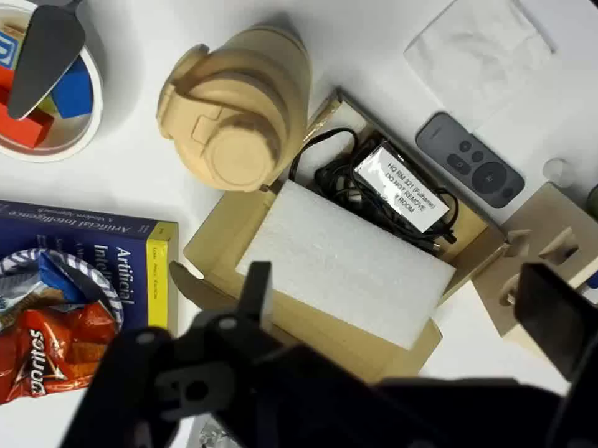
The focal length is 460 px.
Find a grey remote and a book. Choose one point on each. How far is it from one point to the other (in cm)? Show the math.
Grey remote: pixel (448, 144), depth ≈ 50.5 cm
Book: pixel (127, 244), depth ≈ 51.0 cm
Difference in the image plane ≈ 37.4 cm
Depth difference = 51.0 - 50.5 = 0.5 cm
Straight-line distance = sqrt(difference in the image plane^2 + depth difference^2) = sqrt(37.4^2 + 0.5^2) = 37.4 cm
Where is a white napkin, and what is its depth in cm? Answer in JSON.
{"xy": [476, 55], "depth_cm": 46.7}
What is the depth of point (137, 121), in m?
0.510
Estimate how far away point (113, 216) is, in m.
0.553
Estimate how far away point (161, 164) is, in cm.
53.1
